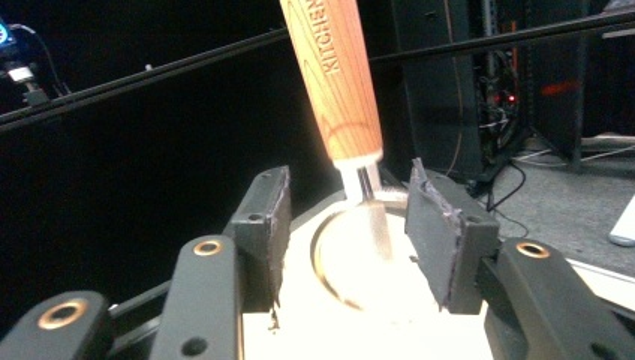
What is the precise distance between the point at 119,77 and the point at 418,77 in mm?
1241

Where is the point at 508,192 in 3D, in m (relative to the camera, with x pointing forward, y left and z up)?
(1.527, -0.903, -0.062)

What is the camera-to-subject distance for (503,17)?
1.54m

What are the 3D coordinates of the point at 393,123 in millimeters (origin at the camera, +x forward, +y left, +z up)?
(1587, -371, 272)

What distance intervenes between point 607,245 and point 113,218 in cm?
164.9

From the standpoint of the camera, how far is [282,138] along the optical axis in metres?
1.35

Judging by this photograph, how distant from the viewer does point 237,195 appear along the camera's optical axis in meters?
1.25

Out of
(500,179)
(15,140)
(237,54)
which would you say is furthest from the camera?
(500,179)

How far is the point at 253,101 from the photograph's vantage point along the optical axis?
1258 mm

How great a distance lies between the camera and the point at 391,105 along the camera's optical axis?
5.144 feet

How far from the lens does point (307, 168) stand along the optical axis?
4.680ft

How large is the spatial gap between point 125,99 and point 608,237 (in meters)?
1.68

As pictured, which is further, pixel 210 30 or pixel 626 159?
pixel 626 159

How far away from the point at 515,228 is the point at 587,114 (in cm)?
82.3

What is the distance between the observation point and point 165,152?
1.09 m

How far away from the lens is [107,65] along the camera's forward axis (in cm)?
99.5

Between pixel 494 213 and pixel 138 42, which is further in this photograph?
pixel 494 213

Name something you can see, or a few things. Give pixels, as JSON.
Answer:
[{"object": "wooden handle", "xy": [334, 74]}]
